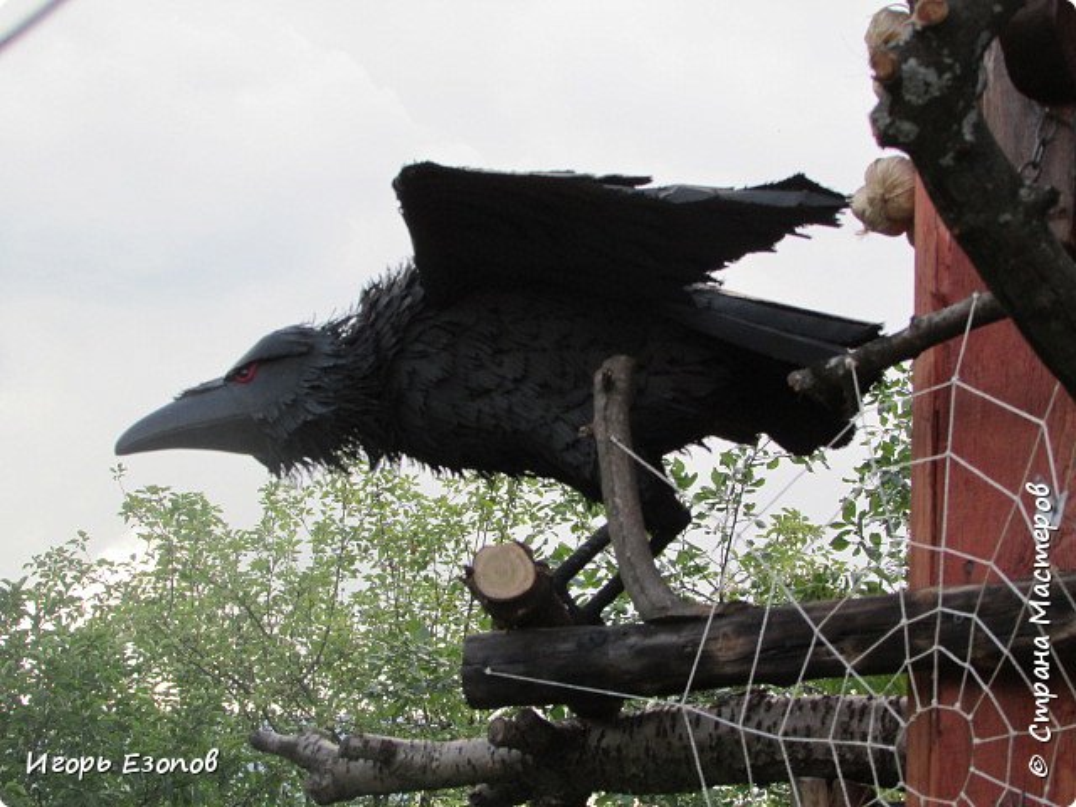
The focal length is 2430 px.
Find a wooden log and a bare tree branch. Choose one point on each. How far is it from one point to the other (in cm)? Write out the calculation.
Wooden log: at (765, 646), depth ≈ 231.0 cm
Bare tree branch: at (891, 352), depth ≈ 223.7 cm
Gap in the image plane ≈ 29.8 cm
Depth gap = 231.0 - 223.7 = 7.3 cm
Straight-line distance = sqrt(gap in the image plane^2 + depth gap^2) = sqrt(29.8^2 + 7.3^2) = 30.7 cm
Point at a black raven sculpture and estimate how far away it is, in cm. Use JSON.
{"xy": [533, 338], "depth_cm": 264.6}
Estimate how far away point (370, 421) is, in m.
2.75
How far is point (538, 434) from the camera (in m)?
2.62
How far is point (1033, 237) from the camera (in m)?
1.92
